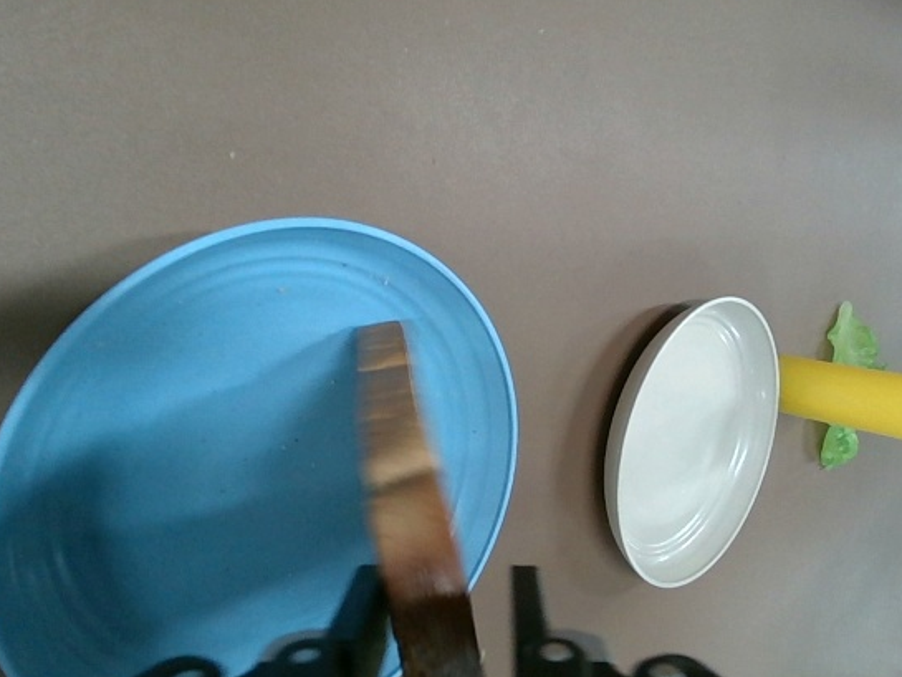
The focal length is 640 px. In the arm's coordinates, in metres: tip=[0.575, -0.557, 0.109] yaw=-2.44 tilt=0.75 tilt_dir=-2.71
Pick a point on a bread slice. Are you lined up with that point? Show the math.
Bread slice: pixel (409, 502)
Going straight down, the gripper lands at: (448, 602)
Offset right in the picture ≈ -0.007 m
Offset up in the picture ≈ 0.029 m
Picture right, in the arm's axes = (cos(yaw), sin(yaw)) = (cos(-2.44), sin(-2.44)) = (-0.764, -0.645)
Picture up, in the arm's axes = (-sin(yaw), cos(yaw)) = (0.645, -0.764)
Move = offset right × picture right + offset up × picture up = -0.007 × (-0.764, -0.645) + 0.029 × (0.645, -0.764) = (0.024, -0.018) m
Goal = tip + move = (0.575, -0.557) + (0.024, -0.018) = (0.599, -0.575) m
Distance to move = √(0.024² + (-0.018)²) = 0.030 m
Lined up (within 0.02 m)? 0.030 ≥ 0.02, so no
